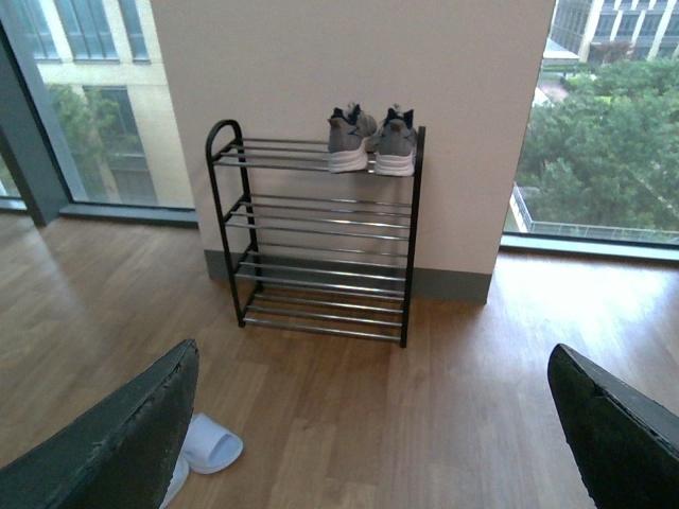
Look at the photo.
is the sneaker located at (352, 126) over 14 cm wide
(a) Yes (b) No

(b) No

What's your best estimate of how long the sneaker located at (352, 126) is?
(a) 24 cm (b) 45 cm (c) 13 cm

(c) 13 cm

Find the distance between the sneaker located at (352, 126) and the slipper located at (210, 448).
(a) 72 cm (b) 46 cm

(a) 72 cm

